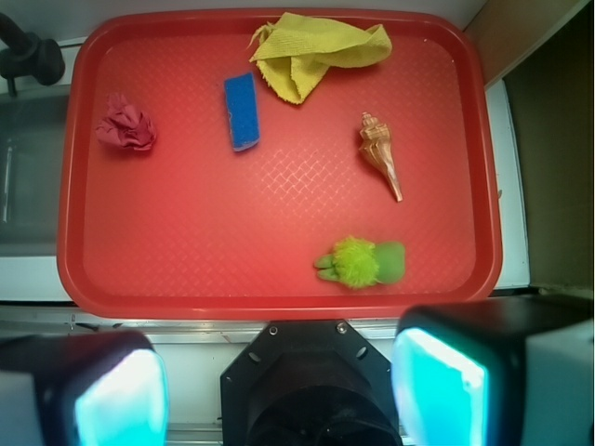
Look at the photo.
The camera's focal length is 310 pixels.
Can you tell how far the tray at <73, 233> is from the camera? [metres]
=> 0.272 metres
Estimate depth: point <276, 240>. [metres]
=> 0.281 metres
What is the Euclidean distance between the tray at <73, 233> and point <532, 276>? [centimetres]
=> 43.8 centimetres
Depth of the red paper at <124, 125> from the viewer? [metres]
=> 0.256 metres
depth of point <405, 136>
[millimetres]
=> 289 millimetres
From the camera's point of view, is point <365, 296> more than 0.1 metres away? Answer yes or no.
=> Yes
